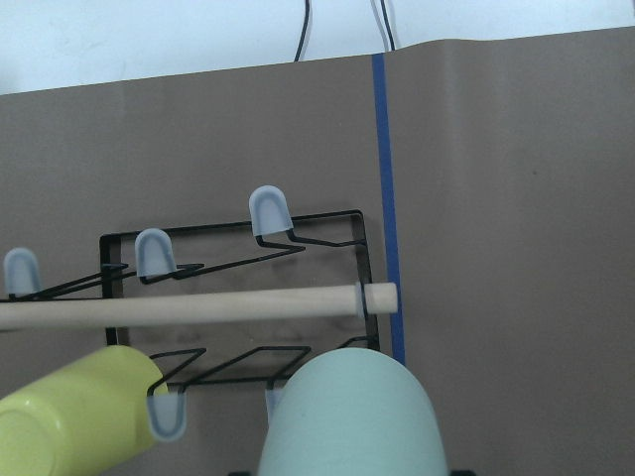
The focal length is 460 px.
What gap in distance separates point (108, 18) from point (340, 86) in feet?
0.992

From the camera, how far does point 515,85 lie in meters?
0.385

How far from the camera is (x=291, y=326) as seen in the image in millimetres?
390

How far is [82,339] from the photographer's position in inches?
16.10

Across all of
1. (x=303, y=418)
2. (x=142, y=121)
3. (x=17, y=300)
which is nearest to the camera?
(x=303, y=418)

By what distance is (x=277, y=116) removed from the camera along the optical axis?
406 mm

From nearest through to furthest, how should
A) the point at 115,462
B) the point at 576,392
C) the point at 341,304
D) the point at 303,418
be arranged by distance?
the point at 303,418 < the point at 341,304 < the point at 115,462 < the point at 576,392

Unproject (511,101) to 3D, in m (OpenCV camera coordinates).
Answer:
(0.162, -0.116, 0.384)

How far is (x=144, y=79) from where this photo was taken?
1.392ft

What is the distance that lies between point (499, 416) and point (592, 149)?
9.02 inches

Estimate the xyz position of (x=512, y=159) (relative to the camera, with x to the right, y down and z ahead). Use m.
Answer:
(0.161, -0.067, 0.380)

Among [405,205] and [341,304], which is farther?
[405,205]

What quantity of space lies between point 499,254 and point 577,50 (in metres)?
0.183

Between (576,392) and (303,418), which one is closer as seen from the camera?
(303,418)

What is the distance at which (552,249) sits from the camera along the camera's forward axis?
0.371 metres

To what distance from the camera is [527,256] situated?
373 mm

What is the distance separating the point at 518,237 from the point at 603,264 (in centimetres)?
6.8

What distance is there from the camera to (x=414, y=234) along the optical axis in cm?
38.4

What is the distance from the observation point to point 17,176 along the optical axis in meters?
0.429

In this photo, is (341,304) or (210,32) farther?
(210,32)

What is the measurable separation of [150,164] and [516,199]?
0.318 m

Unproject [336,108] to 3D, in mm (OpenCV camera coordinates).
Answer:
(17, -114, 400)

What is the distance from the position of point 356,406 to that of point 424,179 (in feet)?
0.912
